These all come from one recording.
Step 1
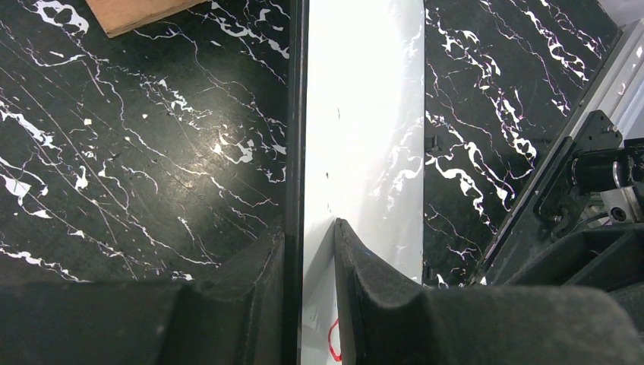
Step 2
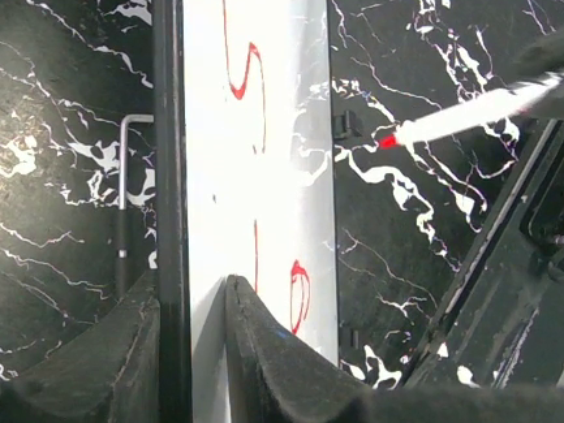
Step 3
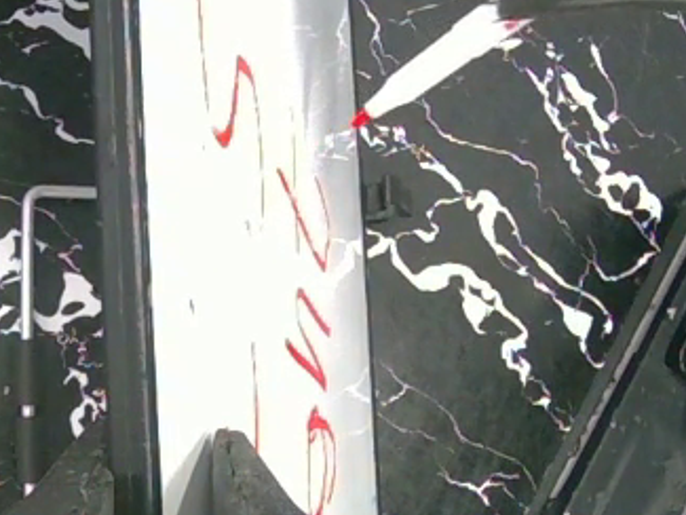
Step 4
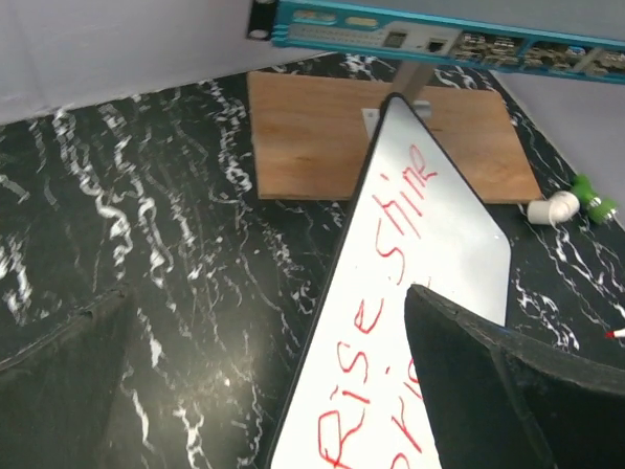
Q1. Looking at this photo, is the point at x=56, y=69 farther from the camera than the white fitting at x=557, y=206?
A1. Nope.

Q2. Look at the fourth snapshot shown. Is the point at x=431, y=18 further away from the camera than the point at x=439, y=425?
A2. Yep.

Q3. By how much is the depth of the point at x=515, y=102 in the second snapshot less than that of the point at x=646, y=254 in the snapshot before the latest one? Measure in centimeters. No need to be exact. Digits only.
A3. 32

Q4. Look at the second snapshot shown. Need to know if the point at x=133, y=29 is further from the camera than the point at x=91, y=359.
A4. Yep.

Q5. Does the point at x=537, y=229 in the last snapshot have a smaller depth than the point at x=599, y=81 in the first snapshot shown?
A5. Nope.

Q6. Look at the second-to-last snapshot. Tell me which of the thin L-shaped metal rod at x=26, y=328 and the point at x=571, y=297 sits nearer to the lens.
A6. thin L-shaped metal rod at x=26, y=328

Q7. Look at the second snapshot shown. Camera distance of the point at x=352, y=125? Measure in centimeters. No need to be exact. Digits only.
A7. 43

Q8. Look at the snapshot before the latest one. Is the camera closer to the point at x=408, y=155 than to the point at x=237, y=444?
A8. Nope.

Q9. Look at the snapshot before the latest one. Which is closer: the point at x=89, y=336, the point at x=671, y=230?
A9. point at x=89, y=336

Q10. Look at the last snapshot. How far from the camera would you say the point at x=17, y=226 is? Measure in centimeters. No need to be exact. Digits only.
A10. 50

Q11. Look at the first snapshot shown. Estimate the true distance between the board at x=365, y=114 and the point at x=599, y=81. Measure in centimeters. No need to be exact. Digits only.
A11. 54

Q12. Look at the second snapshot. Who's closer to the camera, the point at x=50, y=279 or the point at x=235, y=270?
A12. point at x=235, y=270

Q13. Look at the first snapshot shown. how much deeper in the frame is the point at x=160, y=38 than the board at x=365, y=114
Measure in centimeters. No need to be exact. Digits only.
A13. 15

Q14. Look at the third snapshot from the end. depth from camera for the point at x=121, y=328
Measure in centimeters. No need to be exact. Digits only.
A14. 10

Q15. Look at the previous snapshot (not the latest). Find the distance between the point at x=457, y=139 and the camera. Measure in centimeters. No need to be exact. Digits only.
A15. 47

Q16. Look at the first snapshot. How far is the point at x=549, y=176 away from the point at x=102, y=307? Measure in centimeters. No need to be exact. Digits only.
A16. 55

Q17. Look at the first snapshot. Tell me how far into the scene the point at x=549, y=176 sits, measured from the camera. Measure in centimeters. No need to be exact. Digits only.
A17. 46

